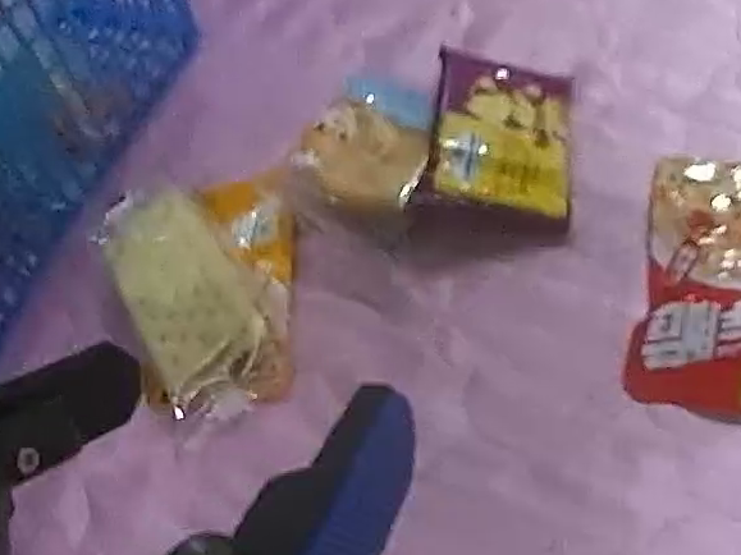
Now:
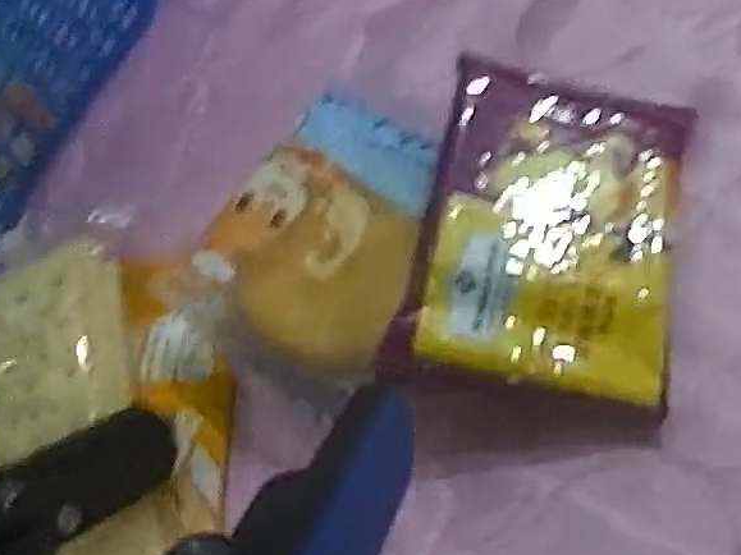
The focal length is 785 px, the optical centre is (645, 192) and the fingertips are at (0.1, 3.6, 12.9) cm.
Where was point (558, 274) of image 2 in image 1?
[507, 152]
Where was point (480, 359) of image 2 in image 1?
[468, 193]
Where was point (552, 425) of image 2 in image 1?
[507, 236]
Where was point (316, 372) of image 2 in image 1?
[368, 218]
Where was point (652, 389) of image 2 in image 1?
[562, 209]
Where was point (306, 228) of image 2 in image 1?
[360, 139]
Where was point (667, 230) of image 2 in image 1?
[564, 134]
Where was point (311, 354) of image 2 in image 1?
[369, 198]
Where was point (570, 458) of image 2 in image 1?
[519, 253]
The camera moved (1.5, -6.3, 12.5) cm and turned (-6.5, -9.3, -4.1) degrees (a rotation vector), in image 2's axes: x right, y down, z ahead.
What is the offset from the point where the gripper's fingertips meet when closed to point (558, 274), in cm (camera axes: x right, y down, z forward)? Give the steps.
In image 1: (507, 152)
Lens distortion: small
Corrected for the turn = (507, 152) rotated by (6.5, 9.3, 4.1) degrees = (641, 58)
Disparity in y = 58 - 274 = -216 px
Pixels from centre = 58 - 192 = -134 px
Depth = (focal length * move down - pixels from centre * move ahead) / disparity = (785 * (-6.3) - (-134) * 12.5) / (-216) = (-4945.5 - (-1675)) / (-216) = -3270.5 / (-216) = 15.1 cm
Right of the camera = (x - centre x) * depth / focal length = (558 - 645) * 15.1 / 785 = -1.7 cm
Down from the camera = (y - centre y) * depth / focal length = (274 - 192) * 15.1 / 785 = 1.6 cm
Offset = (right, down, depth) - fingertips = (-1.7, 1.6, 15.1) - (0.1, 3.6, 12.9) = (-1.8, -2.0, 2.2) cm
Is that point where the fingertips would close? no
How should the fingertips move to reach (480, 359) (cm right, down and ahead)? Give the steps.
In image 1: (468, 193)
Lens distortion: small
Corrected for the turn = (468, 193) rotated by (6.5, 9.3, 4.1) degrees = (601, 96)
Disparity in y = 96 - 359 = -263 px
Pixels from centre = 96 - 192 = -96 px
Depth = (focal length * move down - pixels from centre * move ahead) / disparity = (785 * (-6.3) - (-96) * 12.5) / (-263) = (-4945.5 - (-1200)) / (-263) = -3745.5 / (-263) = 14.2 cm
Right of the camera ~ -3.1 cm
Down from the camera ~ 3.2 cm
Offset = (right, down, depth) - fingertips = (-3.1, 3.2, 14.2) - (0.1, 3.6, 12.9) = (-3.2, -0.4, 1.3) cm
Is that point where the fingertips would close? maybe
